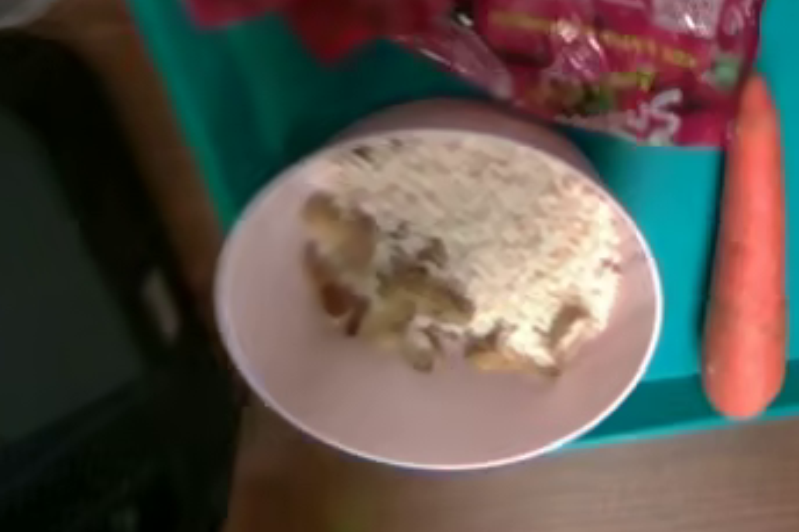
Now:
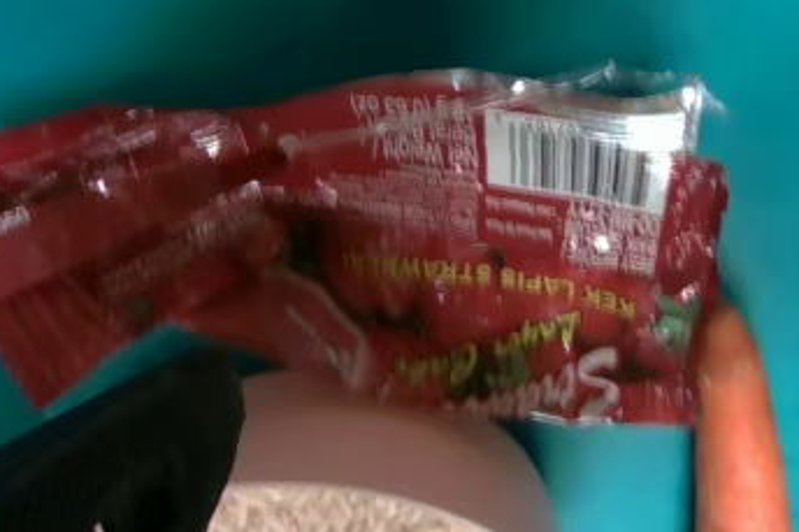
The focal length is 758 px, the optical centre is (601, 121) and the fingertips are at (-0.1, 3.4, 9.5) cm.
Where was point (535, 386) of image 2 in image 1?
[620, 114]
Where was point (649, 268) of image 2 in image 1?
[710, 32]
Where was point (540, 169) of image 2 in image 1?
out of view
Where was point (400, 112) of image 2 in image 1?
out of view
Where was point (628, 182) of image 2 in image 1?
out of view
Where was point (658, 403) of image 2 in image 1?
[708, 129]
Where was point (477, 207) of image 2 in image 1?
out of view
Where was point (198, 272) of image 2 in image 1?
[402, 6]
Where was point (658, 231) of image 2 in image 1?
[720, 5]
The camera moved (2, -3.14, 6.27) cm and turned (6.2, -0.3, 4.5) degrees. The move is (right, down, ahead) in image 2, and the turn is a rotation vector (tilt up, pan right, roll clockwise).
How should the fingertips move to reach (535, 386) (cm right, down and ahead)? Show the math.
Match in image 1: (620, 114)
Lens distortion: small
Without the rotation = (620, 114) rotated by (-6.2, 0.3, -4.5) degrees = (627, 195)
Parallax in y = 195 − 386 = -191 px
Pixels from centre = 195 − 121 = 74 px
Depth = (focal length × move down − pixels from centre × move ahead) ÷ parallax = (758 × (-3.14) − 74 × 6.27) ÷ (-191) = (-2380.12 − 463.98) ÷ (-191) = -2844.1 ÷ (-191) = 14.9 cm
Right of the camera = (x − centre x) × depth ÷ focal length = (535 − 601) × 14.9 ÷ 758 = -1.3 cm
Down from the camera = (y − centre y) × depth ÷ focal length = (386 − 121) × 14.9 ÷ 758 = 5.2 cm
From the fingertips = (right, down, depth) − fingertips = (-1.3, 5.2, 14.9) − (-0.1, 3.4, 9.5) = (-1.2, 1.8, 5.4) cm
If I closed now, would that point be between the fingertips? no
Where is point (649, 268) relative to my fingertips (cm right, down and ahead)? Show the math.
Match in image 1: (710, 32)
Lens distortion: small
Without the rotation = (710, 32) rotated by (-6.2, 0.3, -4.5) degrees = (709, 106)
Parallax in y = 106 − 268 = -162 px
Pixels from centre = 106 − 121 = -15 px
Depth = (focal length × move down − pixels from centre × move ahead) ÷ parallax = (758 × (-3.14) − (-15) × 6.27) ÷ (-162) = (-2380.12 − (-94.05)) ÷ (-162) = -2286.07 ÷ (-162) = 14.1 cm
Right of the camera = (x − centre x) × depth ÷ focal length = (649 − 601) × 14.1 ÷ 758 = 0.9 cm
Down from the camera = (y − centre y) × depth ÷ focal length = (268 − 121) × 14.1 ÷ 758 = 2.7 cm
From the fingertips = (right, down, depth) − fingertips = (0.9, 2.7, 14.1) − (-0.1, 3.4, 9.5) = (1.0, -0.7, 4.6) cm
If I closed now, would that point be between the fingertips? no
